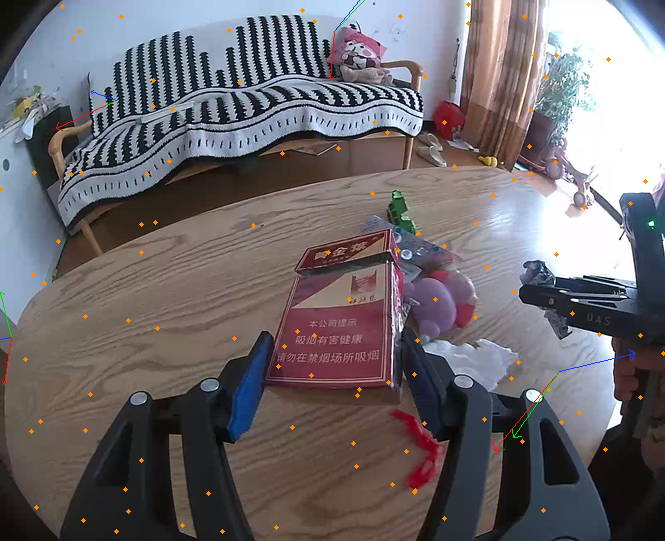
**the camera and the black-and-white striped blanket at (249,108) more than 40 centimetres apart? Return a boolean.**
true

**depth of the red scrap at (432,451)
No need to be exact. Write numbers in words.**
sixteen centimetres

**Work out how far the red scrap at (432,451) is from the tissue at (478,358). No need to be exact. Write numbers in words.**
nine centimetres

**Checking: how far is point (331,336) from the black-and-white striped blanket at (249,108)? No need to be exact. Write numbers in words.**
ninety-four centimetres

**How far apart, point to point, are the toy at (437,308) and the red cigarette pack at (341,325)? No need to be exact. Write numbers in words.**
fourteen centimetres

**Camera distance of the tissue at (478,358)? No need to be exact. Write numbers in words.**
eighteen centimetres

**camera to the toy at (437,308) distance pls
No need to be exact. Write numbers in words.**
twenty-one centimetres

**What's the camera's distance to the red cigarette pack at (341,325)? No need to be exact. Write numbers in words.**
eleven centimetres

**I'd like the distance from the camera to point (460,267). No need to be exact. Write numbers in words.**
twenty-nine centimetres

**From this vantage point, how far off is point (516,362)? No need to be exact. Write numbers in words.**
twenty-one centimetres

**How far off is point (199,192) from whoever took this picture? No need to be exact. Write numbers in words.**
one hundred twenty centimetres

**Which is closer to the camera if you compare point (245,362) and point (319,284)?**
point (245,362)

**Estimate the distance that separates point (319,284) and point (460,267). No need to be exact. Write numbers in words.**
twenty-three centimetres

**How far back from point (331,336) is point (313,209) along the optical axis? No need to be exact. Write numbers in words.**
twenty-four centimetres

